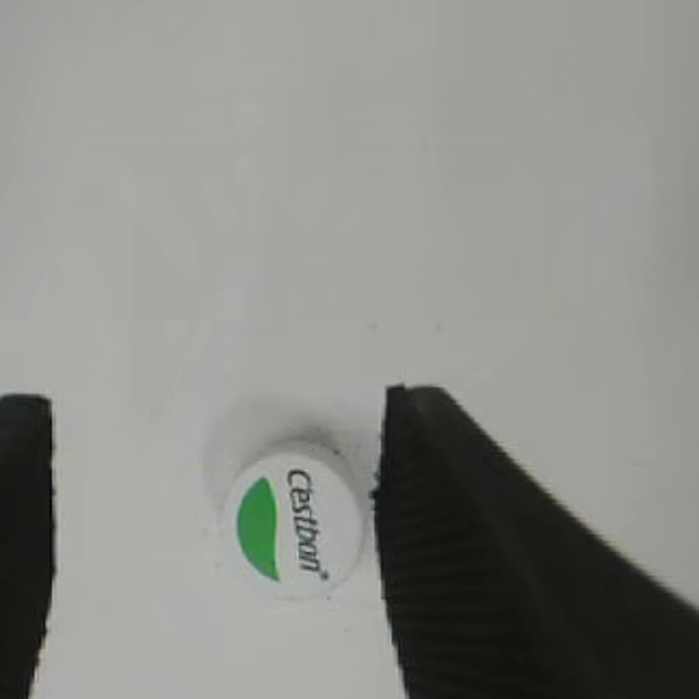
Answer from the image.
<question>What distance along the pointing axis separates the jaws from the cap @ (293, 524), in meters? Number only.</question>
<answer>0.076</answer>
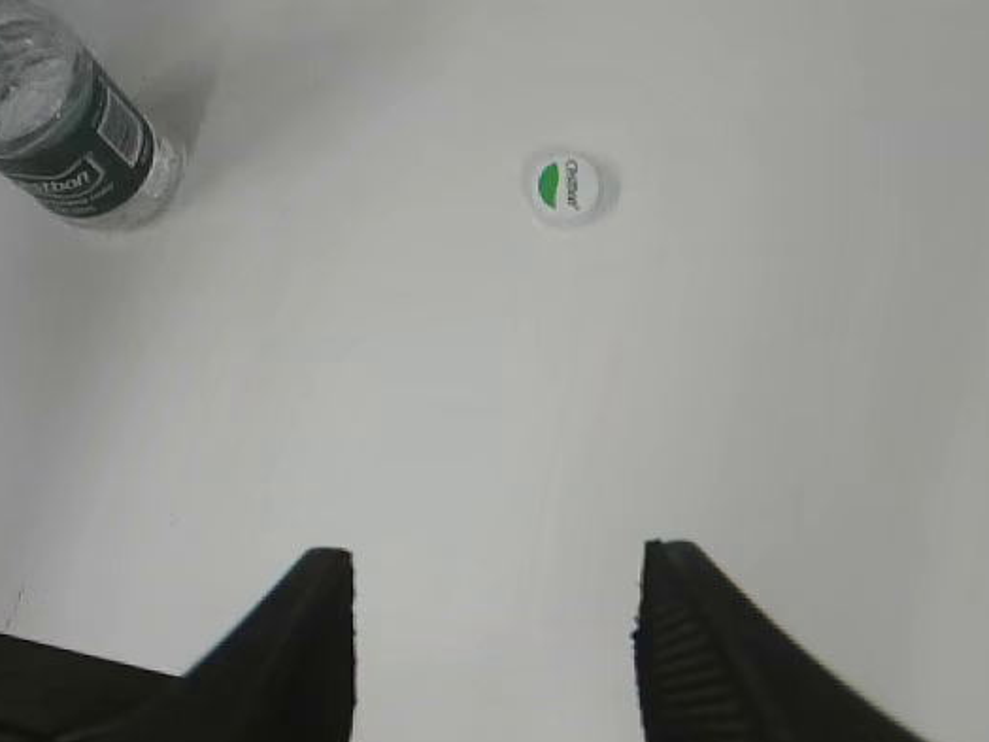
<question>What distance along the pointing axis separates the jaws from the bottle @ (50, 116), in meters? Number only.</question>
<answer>0.256</answer>
